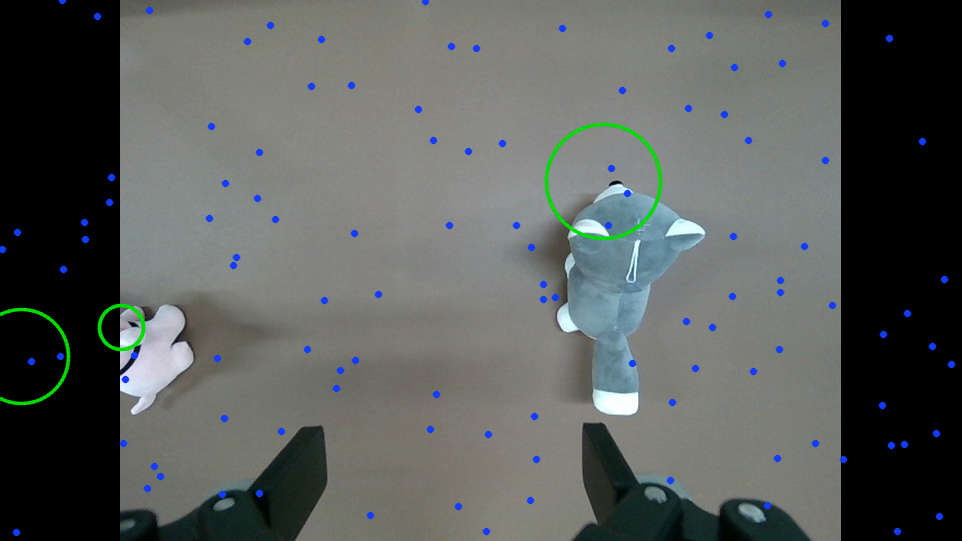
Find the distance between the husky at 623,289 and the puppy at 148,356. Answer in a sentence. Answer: I get 23.4 inches.
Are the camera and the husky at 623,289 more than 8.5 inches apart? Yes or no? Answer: Yes
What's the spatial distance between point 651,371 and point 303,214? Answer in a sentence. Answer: They're about 21.1 inches apart.
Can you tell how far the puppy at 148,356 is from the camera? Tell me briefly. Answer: Roughly 21.8 inches from the viewpoint.
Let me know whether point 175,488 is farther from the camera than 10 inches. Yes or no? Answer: Yes
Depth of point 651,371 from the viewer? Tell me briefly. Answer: 24.2 inches, roughly.
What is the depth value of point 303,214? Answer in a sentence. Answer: Point 303,214 sits about 24.0 inches away.
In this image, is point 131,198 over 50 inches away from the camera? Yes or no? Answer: No
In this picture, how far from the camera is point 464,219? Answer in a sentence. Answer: That's 23.9 inches.
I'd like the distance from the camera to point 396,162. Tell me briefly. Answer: Somewhere near 23.8 inches.
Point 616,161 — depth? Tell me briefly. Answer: Roughly 23.6 inches.
